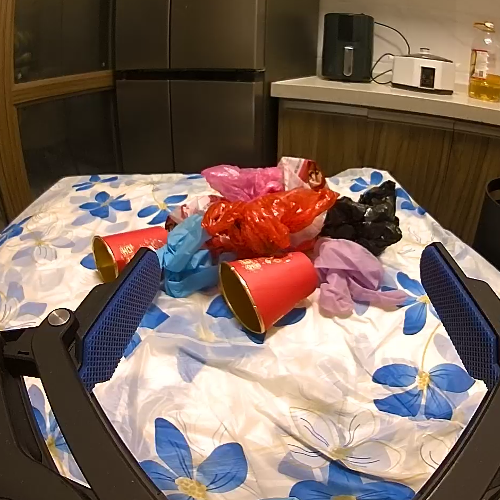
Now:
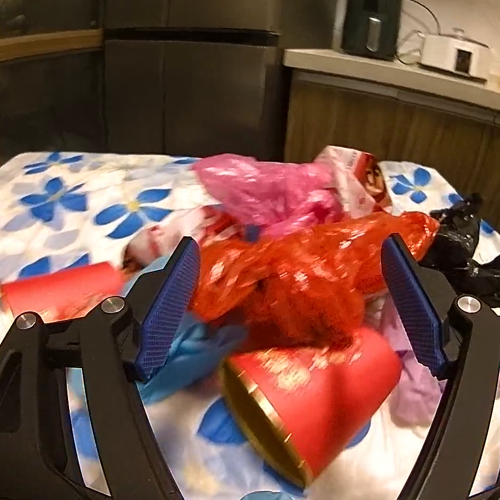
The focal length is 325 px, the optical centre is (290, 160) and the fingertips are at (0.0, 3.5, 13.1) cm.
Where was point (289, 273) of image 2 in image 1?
[250, 216]
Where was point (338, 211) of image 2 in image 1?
[284, 192]
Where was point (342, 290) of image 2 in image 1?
[275, 222]
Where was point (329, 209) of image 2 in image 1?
[279, 192]
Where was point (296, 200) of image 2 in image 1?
[260, 187]
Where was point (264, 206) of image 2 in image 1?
[243, 192]
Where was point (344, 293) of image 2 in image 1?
[276, 223]
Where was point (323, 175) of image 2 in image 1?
[277, 173]
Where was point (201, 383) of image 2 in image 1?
[209, 288]
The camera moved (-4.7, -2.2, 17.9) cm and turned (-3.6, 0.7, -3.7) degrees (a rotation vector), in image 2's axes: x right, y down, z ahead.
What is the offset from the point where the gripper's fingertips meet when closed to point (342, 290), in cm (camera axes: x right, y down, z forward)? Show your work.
Same point in image 1: (275, 222)
Lens distortion: too large to triangulate
Depth by eye ~ 15.0 cm
Right of the camera ~ 2.6 cm
Down from the camera ~ 6.4 cm
Offset = (right, down, depth) - fingertips = (2.6, 6.4, 15.0) - (0.0, 3.5, 13.1) = (2.6, 2.9, 1.9) cm
Between the fingers? no
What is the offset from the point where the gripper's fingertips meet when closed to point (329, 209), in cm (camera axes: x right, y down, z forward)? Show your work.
Same point in image 1: (279, 192)
Lens distortion: small
Corrected for the turn = (279, 192) rotated by (3.6, -0.7, 3.7) degrees = (274, 171)
Shift in x = 274 - 329 = -55 px
Pixels from centre = 274 - 290 = -16 px
Depth = (focal length * move right - pixels from centre * move ahead) / shift = (325 * (-4.7) - (-16) * 17.9) / (-55) = (-1527.5 - (-286.4)) / (-55) = -1241.1 / (-55) = 22.6 cm
Right of the camera = (x - centre x) * depth / focal length = (329 - 290) * 22.6 / 325 = 2.7 cm
Down from the camera = (y - centre y) * depth / focal length = (209 - 160) * 22.6 / 325 = 3.4 cm
Offset = (right, down, depth) - fingertips = (2.7, 3.4, 22.6) - (0.0, 3.5, 13.1) = (2.7, -0.1, 9.5) cm
Between the fingers? no
